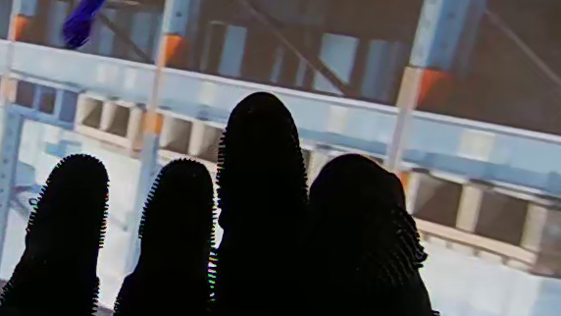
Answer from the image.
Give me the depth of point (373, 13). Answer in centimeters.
50.7 cm, roughly.
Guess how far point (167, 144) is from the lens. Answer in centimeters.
About 50.0 cm.
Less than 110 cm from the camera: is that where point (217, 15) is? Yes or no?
yes
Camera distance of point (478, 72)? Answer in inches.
About 20.9 in from the camera.
